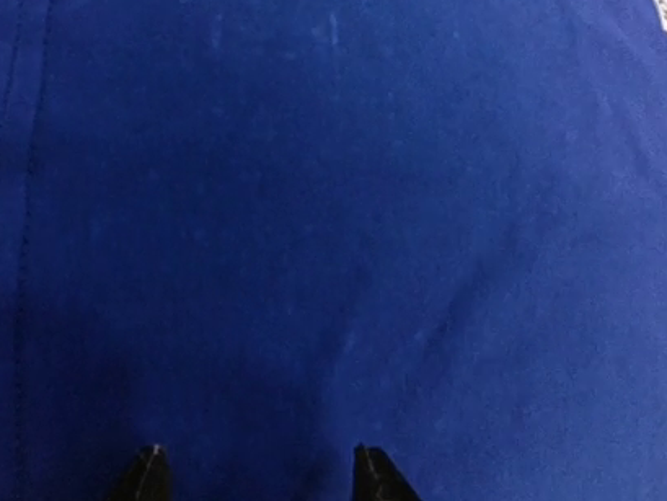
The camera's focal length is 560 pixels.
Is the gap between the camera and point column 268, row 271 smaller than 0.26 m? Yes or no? Yes
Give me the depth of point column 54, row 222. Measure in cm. It's 9.1 cm away.
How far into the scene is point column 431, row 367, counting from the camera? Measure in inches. Roughly 4.6 in.
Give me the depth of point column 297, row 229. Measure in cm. 10.9 cm.
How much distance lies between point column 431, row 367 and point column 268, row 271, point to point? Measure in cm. My estimate is 4.2 cm.
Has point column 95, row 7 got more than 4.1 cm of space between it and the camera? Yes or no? Yes
